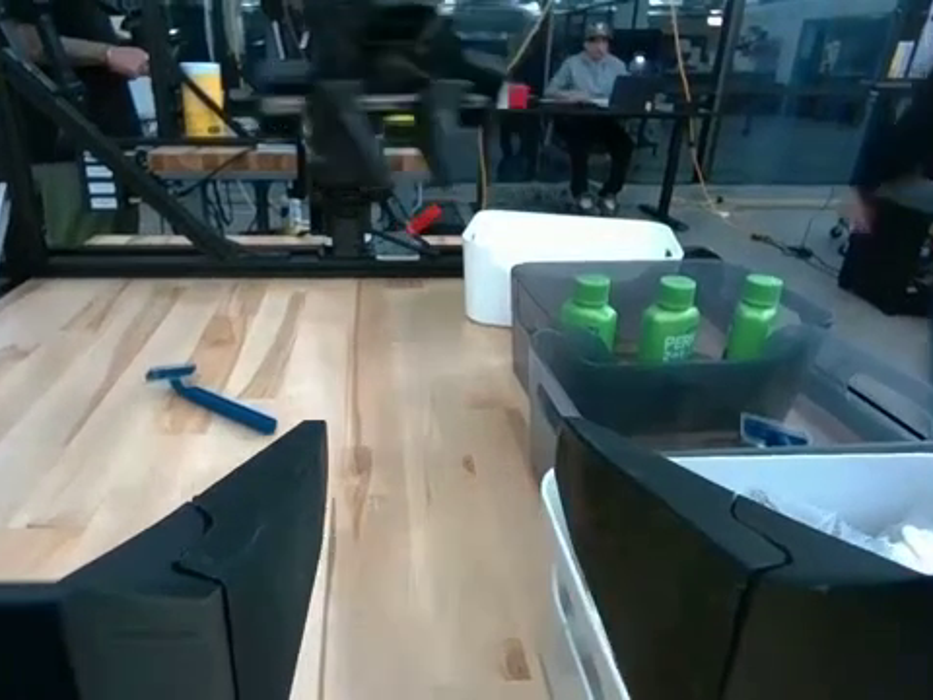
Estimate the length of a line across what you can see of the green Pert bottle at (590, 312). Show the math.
Actual size ≈ 3.4 cm
Endpoints: (562, 312), (615, 312)
Size in the image = 615 − 562 = 53 px
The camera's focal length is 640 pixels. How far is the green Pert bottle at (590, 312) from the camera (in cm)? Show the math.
Distance = focal length × actual size ÷ size in the image = 640 × 3.4 ÷ 53 = 41.1 cm
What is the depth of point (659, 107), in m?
3.769
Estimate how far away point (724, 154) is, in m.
4.357
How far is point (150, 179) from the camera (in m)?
0.693
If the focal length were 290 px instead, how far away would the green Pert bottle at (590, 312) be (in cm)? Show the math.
Distance = focal length × actual size ÷ size in the image = 290 × 3.4 ÷ 53 = 18.6 cm
